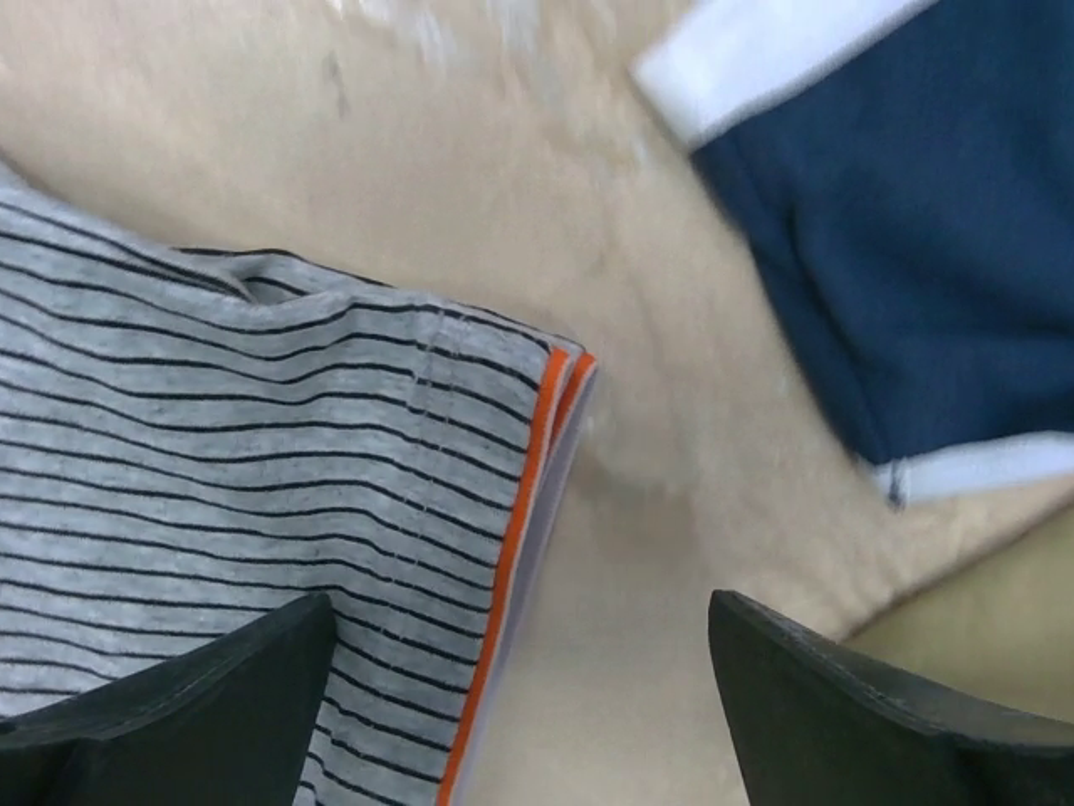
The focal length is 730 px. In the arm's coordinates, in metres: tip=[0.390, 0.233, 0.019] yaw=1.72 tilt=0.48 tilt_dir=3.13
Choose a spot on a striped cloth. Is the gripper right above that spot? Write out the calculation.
Striped cloth: pixel (145, 437)
Where the gripper would land: (514, 590)
Error right in the image ~ -0.071 m
Error up in the image ~ 0.033 m
Image right, in the arm's axes = (cos(yaw), sin(yaw)) = (cos(1.72), sin(1.72)) = (-0.149, 0.989)
Image up, in the arm's axes = (-sin(yaw), cos(yaw)) = (-0.989, -0.149)
Move = error right * image right + error up * image up = -0.071 * (-0.149, 0.989) + 0.033 * (-0.989, -0.149) = (-0.022, -0.075) m
Target = tip + move = (0.390, 0.233) + (-0.022, -0.075) = (0.368, 0.158) m
Distance to move = sqrt((-0.022)**2 + (-0.075)**2) = 0.078 m
Lined up (within 0.02 m)? 0.078 >= 0.02, so no
